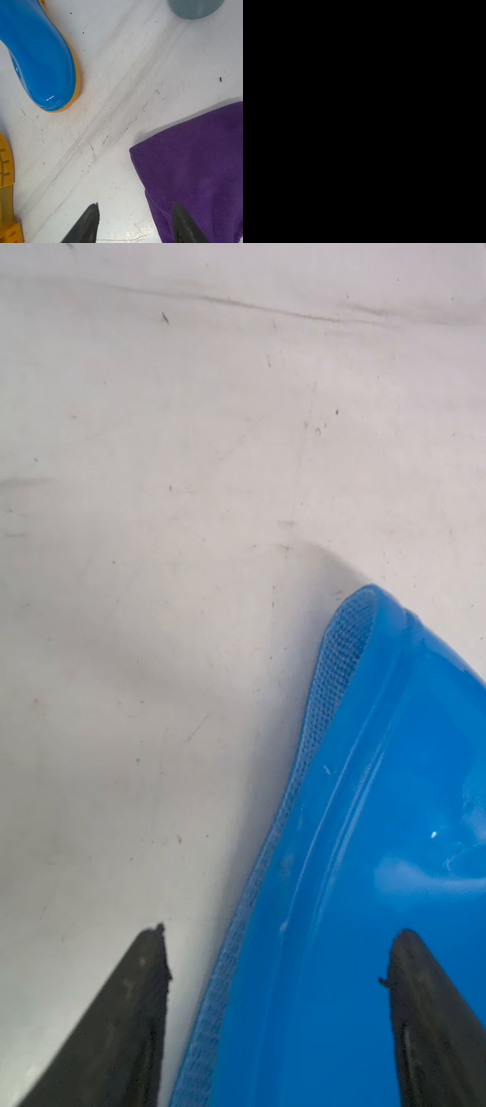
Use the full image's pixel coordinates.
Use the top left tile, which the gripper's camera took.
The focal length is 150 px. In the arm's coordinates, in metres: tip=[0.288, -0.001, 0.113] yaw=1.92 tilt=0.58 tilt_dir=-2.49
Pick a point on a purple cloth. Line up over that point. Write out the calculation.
Purple cloth: pixel (203, 161)
Spot straight below the gripper: (150, 182)
Error right in the picture ≈ 0.059 m
Error up in the picture ≈ 0.023 m
Picture right, in the arm's axes = (cos(yaw), sin(yaw)) = (cos(1.92), sin(1.92)) = (-0.342, 0.940)
Picture up, in the arm's axes = (-sin(yaw), cos(yaw)) = (-0.940, -0.342)
Move = error right * picture right + error up * picture up = 0.059 * (-0.342, 0.940) + 0.023 * (-0.940, -0.342) = (-0.042, 0.048) m
Target = tip + move = (0.288, -0.001) + (-0.042, 0.048) = (0.246, 0.047) m
Length of the move = sqrt((-0.042)^2 + 0.048^2) = 0.064 m
Already lined up (within 0.02 m)? 0.064 >= 0.02, so no
